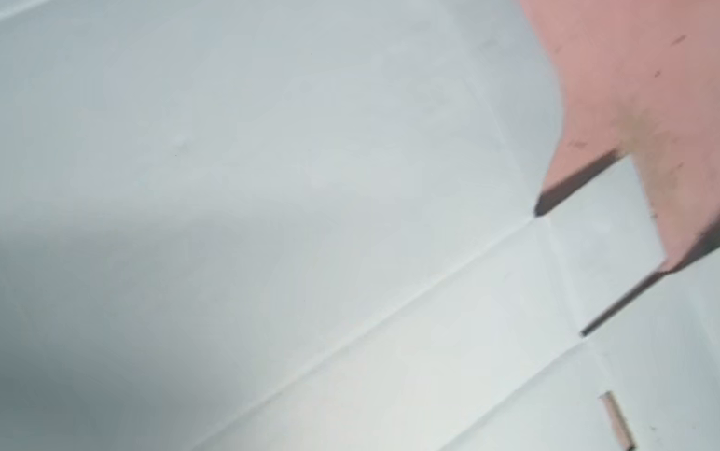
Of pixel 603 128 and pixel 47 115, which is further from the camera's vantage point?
pixel 603 128

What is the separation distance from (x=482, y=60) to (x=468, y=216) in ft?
0.153

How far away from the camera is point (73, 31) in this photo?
0.156m

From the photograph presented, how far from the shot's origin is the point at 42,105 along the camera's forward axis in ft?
0.486

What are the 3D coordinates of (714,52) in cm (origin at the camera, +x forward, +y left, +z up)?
(27.4, -11.7, 5.1)

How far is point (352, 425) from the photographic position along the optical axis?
170 millimetres

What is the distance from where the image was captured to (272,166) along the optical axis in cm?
17.6

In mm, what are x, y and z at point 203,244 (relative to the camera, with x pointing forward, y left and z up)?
(161, 41, -5)

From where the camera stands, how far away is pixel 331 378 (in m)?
0.170

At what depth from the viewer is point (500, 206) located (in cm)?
21.2

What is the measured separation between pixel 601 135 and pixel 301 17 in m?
0.108

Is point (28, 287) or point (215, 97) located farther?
point (215, 97)

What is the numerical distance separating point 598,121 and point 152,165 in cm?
15.0

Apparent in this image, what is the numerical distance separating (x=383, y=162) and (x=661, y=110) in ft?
0.363

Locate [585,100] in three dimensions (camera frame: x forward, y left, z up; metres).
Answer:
(0.239, -0.068, 0.034)

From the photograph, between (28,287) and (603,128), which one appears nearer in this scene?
(28,287)

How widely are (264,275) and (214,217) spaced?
0.064 feet

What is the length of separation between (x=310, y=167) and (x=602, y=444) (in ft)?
0.401

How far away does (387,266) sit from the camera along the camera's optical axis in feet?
0.613

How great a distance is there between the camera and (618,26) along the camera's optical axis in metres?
0.253

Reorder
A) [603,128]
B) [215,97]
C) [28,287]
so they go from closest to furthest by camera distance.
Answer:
[28,287] < [215,97] < [603,128]

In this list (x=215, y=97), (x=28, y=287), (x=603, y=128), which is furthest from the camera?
(x=603, y=128)

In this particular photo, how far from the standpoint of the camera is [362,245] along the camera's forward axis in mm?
185
